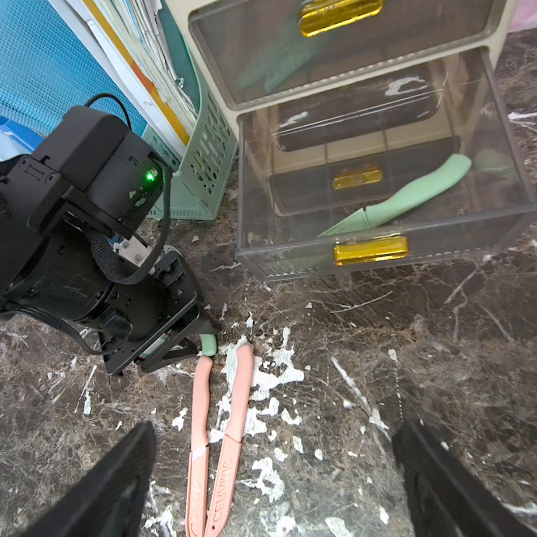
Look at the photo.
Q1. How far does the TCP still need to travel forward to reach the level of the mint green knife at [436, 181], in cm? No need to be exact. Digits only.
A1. 19

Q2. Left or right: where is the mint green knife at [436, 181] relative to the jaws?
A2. right

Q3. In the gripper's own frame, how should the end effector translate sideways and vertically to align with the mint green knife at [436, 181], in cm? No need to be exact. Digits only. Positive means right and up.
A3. 13, 4

